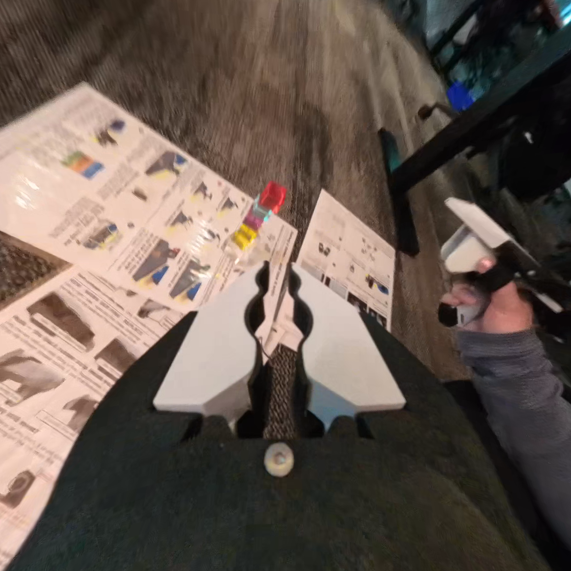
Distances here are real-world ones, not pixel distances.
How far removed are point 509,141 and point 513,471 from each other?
5.328 ft

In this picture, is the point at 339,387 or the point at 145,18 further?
the point at 145,18

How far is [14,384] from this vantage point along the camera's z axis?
243 mm

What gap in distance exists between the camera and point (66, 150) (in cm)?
35.4

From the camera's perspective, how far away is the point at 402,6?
2.638m

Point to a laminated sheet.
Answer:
(114, 185)

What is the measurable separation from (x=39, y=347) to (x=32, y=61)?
0.435m

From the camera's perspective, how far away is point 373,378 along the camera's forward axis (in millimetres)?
71

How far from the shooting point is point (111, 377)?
0.286 m

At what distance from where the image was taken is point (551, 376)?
27.6cm

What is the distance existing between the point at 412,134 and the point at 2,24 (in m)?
1.400

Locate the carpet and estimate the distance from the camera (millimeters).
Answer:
(242, 89), 633 millimeters

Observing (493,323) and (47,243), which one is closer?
(493,323)

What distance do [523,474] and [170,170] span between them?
0.646m

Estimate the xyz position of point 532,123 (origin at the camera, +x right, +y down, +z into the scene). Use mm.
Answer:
(1099, -719, 1145)

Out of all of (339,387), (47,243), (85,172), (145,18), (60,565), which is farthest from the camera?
(145,18)

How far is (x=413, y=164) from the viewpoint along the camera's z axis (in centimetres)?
80.8

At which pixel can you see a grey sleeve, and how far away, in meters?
(512, 378), 0.284 meters

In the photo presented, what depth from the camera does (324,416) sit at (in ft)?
0.235

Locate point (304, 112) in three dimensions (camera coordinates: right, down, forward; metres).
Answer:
(0.054, -0.518, 0.760)
